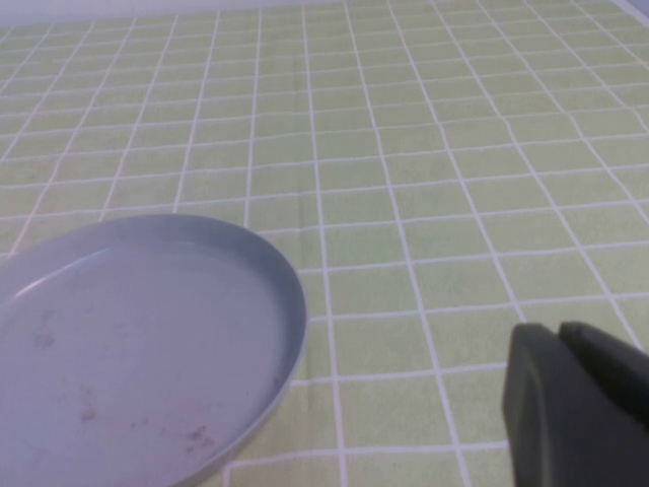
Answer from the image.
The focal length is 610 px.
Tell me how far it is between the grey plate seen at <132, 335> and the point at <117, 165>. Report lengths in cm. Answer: 19.5 centimeters
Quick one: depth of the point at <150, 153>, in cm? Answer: 49.2 centimeters
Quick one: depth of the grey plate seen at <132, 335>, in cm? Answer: 33.2 centimeters
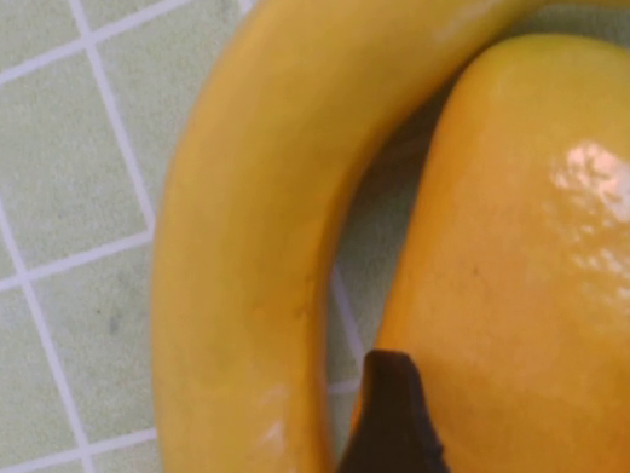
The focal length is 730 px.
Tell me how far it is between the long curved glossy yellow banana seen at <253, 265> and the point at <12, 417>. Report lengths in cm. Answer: 10.4 centimeters
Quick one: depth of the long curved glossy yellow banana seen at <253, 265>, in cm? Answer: 13.6 centimeters
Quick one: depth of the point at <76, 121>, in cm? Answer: 18.0 centimeters
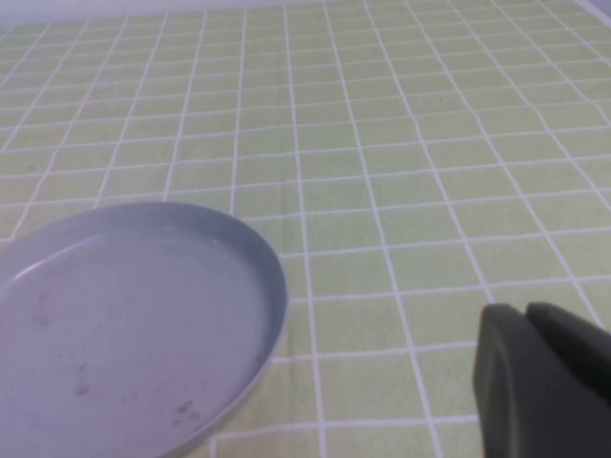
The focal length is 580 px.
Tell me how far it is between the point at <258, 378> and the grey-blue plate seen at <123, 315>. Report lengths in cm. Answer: 10.4 centimeters
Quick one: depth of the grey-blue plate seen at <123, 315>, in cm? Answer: 33.3 centimeters
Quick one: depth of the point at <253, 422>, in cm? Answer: 28.3 centimeters
